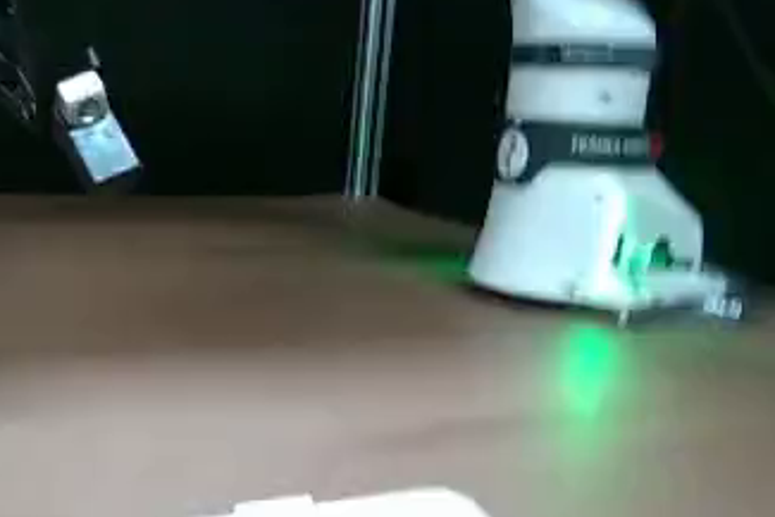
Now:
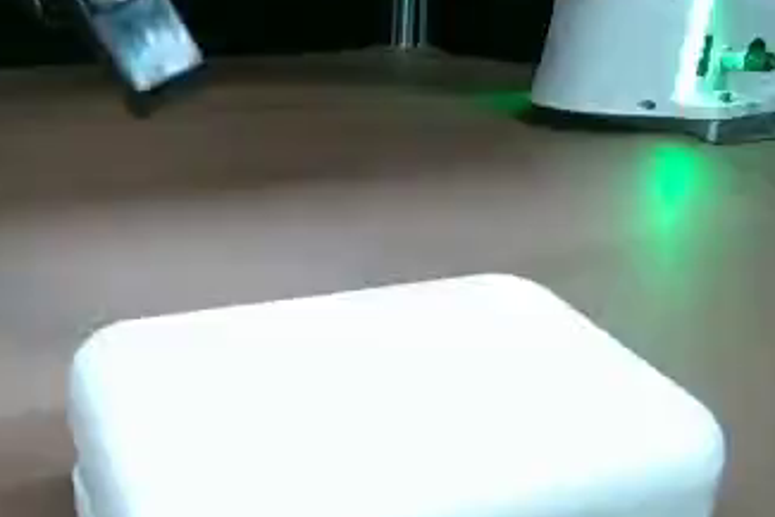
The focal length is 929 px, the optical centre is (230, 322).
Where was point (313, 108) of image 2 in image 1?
[276, 263]
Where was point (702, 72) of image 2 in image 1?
[615, 265]
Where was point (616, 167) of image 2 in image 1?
[541, 345]
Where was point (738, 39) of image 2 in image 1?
[646, 236]
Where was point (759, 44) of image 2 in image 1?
[663, 244]
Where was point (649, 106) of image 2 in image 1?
[570, 293]
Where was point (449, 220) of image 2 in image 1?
[398, 398]
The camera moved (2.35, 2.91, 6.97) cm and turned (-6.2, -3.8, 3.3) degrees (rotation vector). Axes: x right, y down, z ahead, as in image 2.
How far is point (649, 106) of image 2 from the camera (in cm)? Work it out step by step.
Match in image 1: (570, 293)
Lens distortion: small
With the camera's turn undone = (570, 293) rotated by (6.2, 3.8, -3.3) degrees = (641, 167)
Disparity in y = 167 − 106 = 61 px
Pixels from centre = 167 − 322 = -155 px
Depth = (focal length × move down − pixels from centre × move ahead) ÷ disparity = (929 × 2.91 − (-155) × 6.97) ÷ 61 = (2703.39 − (-1080.35)) ÷ 61 = 3783.74 ÷ 61 = 62.0 cm
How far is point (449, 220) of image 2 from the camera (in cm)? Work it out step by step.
Match in image 1: (398, 398)
Lens distortion: small
With the camera's turn undone = (398, 398) rotated by (6.2, 3.8, -3.3) degrees = (463, 286)
Disparity in y = 286 − 220 = 66 px
Pixels from centre = 286 − 322 = -36 px
Depth = (focal length × move down − pixels from centre × move ahead) ÷ disparity = (929 × 2.91 − (-36) × 6.97) ÷ 66 = (2703.39 − (-250.92)) ÷ 66 = 2954.31 ÷ 66 = 44.8 cm
